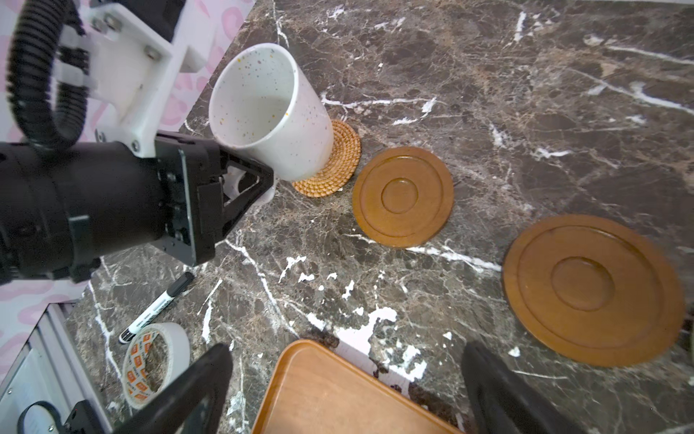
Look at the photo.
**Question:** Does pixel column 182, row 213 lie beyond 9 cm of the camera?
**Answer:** yes

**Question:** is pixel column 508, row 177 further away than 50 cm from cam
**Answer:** no

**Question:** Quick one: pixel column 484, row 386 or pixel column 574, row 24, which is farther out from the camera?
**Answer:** pixel column 574, row 24

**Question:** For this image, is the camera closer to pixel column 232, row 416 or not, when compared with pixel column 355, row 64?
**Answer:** yes

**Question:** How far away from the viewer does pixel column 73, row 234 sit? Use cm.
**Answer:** 10.7 cm

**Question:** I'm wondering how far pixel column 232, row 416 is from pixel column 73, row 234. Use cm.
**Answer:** 26.9 cm

